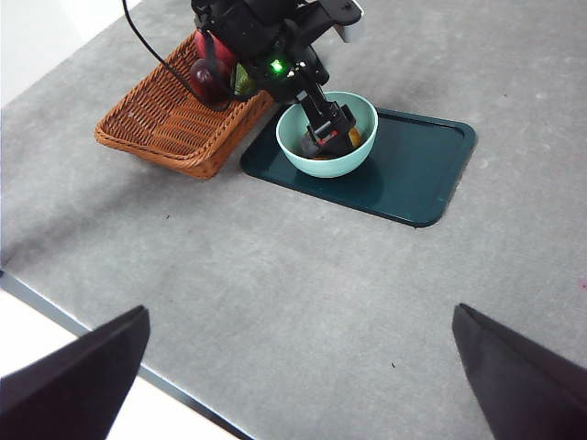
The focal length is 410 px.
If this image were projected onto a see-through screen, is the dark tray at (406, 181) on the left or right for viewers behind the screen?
left
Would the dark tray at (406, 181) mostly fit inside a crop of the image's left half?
no
